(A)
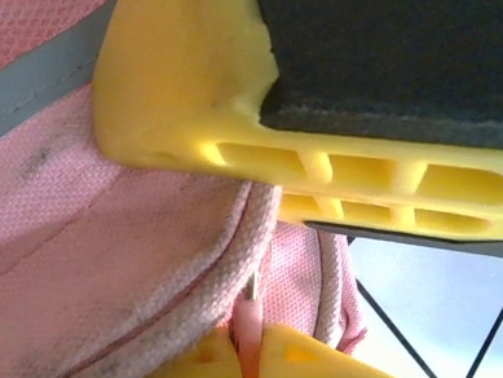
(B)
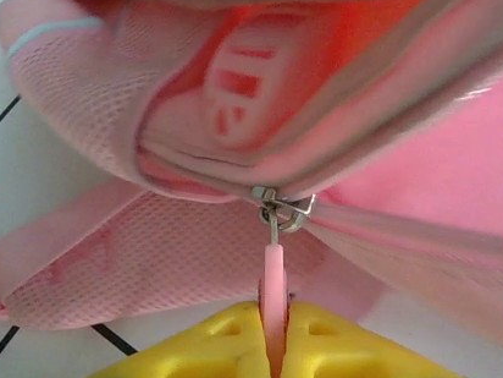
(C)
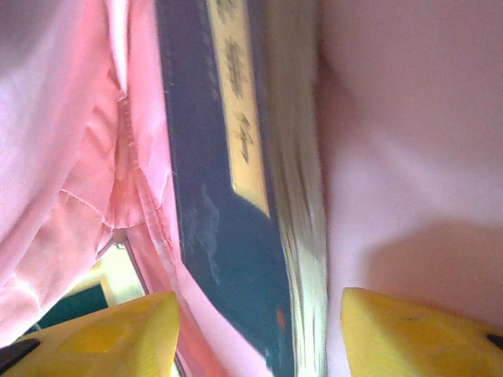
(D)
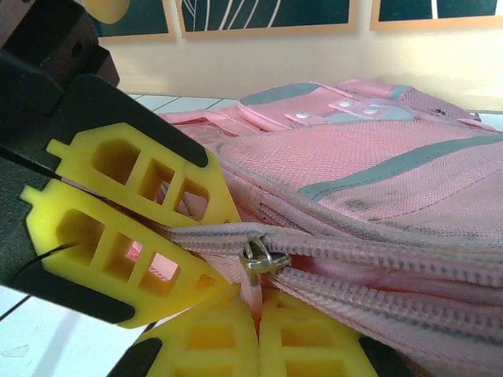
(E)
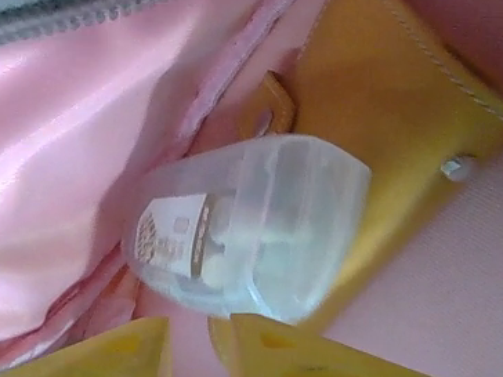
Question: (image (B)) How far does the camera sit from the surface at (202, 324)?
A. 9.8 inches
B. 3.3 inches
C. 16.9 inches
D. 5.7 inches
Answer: B

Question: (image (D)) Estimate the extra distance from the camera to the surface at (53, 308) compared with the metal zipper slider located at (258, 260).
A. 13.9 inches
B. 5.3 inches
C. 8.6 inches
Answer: B

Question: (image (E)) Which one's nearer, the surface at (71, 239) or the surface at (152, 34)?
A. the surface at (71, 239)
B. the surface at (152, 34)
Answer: B

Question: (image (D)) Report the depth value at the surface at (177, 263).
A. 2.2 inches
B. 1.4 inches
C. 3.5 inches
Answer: C

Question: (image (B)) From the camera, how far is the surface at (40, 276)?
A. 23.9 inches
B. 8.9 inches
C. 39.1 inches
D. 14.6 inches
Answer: B

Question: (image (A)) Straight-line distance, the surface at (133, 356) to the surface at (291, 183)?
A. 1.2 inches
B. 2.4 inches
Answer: A

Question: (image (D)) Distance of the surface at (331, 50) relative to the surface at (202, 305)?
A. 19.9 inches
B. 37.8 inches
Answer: A

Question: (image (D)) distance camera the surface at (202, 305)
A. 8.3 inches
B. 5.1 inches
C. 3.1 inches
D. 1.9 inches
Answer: C

